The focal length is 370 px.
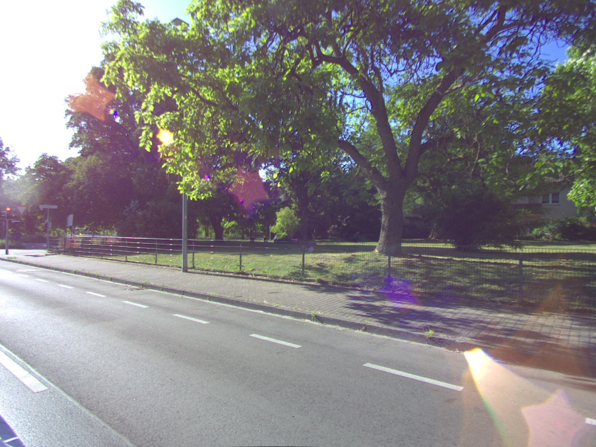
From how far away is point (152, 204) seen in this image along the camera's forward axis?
23285 mm

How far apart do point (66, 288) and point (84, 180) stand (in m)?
15.9

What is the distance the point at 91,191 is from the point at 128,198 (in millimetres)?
2327

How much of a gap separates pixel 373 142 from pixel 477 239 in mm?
6667

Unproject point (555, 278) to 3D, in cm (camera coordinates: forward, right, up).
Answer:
(847, 560, -116)

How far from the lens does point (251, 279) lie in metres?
11.2

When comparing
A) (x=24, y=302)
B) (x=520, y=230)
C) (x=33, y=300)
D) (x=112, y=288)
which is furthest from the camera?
(x=520, y=230)

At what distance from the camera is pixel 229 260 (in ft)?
48.3

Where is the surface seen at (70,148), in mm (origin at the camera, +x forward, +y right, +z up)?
(29475, -18739, 6023)

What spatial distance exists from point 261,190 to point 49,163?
638 inches

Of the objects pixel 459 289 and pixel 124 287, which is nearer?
pixel 459 289

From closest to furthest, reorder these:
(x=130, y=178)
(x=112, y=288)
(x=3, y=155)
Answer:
(x=112, y=288)
(x=130, y=178)
(x=3, y=155)

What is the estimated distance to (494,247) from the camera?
1793 centimetres

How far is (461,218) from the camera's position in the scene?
16959 mm

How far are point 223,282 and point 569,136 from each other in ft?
29.0

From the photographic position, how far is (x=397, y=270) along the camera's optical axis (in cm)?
1049

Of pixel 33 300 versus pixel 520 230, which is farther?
pixel 520 230

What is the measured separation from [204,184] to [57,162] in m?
21.1

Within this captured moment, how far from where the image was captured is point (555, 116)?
6911 mm

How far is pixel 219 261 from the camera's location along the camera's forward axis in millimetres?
14758

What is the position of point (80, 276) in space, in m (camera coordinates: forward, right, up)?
(12.90, -7.80, -1.87)

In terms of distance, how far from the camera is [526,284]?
8.31 m
